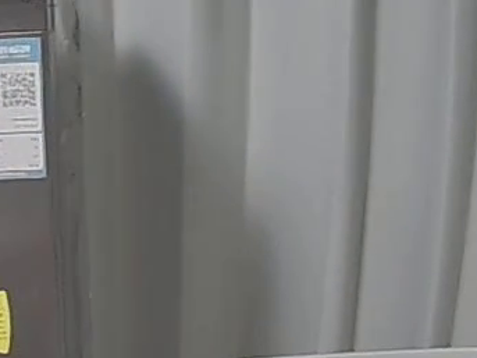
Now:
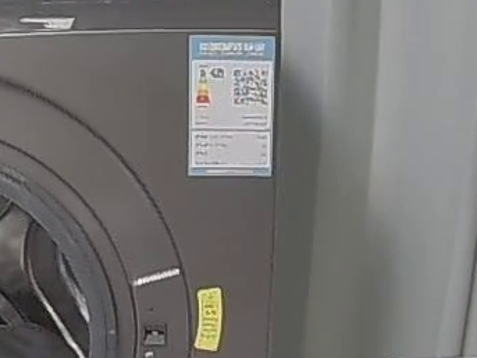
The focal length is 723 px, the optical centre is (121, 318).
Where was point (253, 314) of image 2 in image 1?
[44, 316]
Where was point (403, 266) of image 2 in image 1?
[282, 263]
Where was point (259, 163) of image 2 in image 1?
[32, 165]
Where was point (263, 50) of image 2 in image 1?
[27, 52]
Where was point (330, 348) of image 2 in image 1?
[208, 347]
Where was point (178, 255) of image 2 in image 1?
out of view
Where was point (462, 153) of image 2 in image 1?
[337, 147]
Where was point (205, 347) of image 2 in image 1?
out of view
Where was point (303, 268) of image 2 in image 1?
[175, 267]
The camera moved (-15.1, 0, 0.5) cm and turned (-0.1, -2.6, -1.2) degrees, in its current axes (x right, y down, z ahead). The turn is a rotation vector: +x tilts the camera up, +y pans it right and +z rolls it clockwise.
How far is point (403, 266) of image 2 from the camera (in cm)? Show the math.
Match in image 1: (282, 263)
Lens distortion: too large to triangulate
Estimated depth ≈ 115.8 cm
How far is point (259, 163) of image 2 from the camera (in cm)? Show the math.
Match in image 1: (32, 165)
Lens distortion: small
Without the rotation = (32, 165) rotated by (0.1, 2.6, 1.2) degrees = (68, 163)
Disparity in x = 68 - 259 = -191 px
Pixels from centre = 68 - 121 = -53 px
Depth = (focal length · move right - pixels from centre · move ahead) / disparity = (723 · (-15.1) - (-53) · 0.5) / (-191) = (-10917.3 - (-26.5)) / (-191) = -10890.8 / (-191) = 57.0 cm
